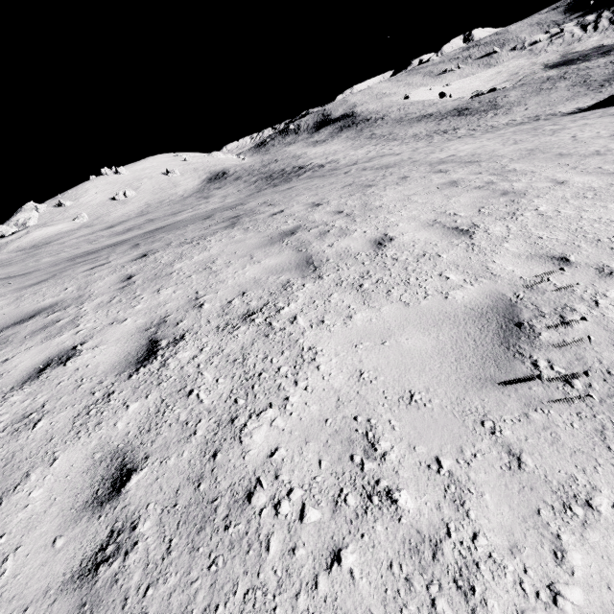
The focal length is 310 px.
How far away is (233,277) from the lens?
4250 millimetres

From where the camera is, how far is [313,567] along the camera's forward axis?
49.3 inches

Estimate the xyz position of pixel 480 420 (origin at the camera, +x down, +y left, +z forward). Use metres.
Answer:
(0.63, -0.96, 1.70)

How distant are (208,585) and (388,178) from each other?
10.3 meters

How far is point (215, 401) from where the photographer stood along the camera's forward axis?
2.19m

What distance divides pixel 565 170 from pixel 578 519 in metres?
8.17

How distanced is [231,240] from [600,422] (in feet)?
18.7

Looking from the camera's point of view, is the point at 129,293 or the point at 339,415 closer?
the point at 339,415

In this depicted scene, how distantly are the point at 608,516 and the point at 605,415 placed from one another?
578mm

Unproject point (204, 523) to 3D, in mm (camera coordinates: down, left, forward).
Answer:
(1042, 492, 1479)

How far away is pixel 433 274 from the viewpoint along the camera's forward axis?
10.8 feet

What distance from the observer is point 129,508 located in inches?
63.6

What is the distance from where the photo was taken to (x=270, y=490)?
1558 mm

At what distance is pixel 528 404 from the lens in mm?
1742

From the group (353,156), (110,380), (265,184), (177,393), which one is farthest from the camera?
(265,184)

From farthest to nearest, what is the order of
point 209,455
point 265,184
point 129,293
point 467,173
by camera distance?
point 265,184, point 467,173, point 129,293, point 209,455

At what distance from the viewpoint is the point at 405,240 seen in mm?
4340

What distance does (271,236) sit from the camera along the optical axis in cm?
577

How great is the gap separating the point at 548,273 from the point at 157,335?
3923 mm

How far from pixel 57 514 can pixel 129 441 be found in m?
0.47

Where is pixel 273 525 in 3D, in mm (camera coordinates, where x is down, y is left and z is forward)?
(1005, 152, 1414)

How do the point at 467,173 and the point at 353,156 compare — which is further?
the point at 353,156

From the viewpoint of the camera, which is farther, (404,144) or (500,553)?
(404,144)
